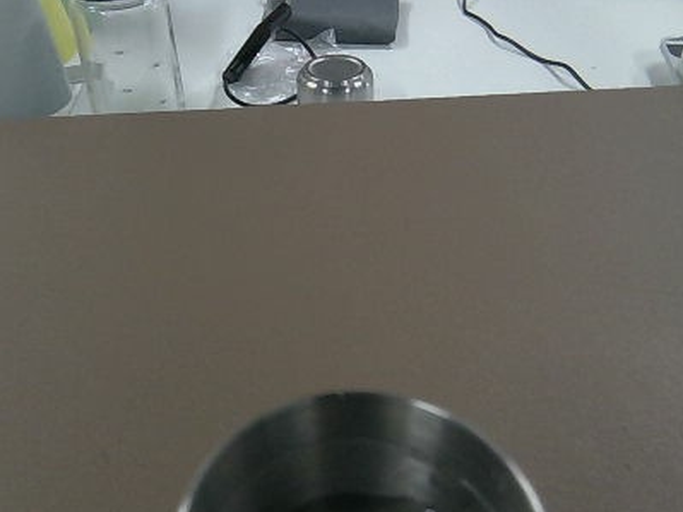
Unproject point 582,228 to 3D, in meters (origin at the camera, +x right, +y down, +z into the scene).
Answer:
(0.101, -0.012, 0.343)

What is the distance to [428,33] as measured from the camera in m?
0.756

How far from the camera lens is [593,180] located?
372mm

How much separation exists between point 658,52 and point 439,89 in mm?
207

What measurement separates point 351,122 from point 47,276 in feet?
0.580

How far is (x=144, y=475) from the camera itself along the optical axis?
24.7 cm

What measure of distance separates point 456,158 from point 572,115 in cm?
7.6

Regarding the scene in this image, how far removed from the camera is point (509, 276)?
32.0 centimetres

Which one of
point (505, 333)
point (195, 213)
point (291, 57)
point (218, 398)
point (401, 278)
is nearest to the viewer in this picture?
point (218, 398)

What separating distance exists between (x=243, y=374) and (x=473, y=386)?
7.9 centimetres

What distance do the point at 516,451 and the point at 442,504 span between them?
14.0cm

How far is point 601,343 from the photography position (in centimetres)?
29.1

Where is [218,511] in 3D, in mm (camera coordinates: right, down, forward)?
(-18, 36, 114)

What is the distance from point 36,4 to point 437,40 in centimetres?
39.7

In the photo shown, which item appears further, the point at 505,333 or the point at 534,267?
the point at 534,267

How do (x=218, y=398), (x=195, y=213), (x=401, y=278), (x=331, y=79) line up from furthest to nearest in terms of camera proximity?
(x=331, y=79), (x=195, y=213), (x=401, y=278), (x=218, y=398)

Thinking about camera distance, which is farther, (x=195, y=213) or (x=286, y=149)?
(x=286, y=149)

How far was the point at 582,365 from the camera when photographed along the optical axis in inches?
11.12

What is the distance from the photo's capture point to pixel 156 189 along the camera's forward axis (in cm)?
37.0

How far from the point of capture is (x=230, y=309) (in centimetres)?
30.5

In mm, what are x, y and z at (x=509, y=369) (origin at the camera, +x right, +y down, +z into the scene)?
(58, 39, 282)

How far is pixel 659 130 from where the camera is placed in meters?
0.406

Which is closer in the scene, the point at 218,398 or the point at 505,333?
the point at 218,398
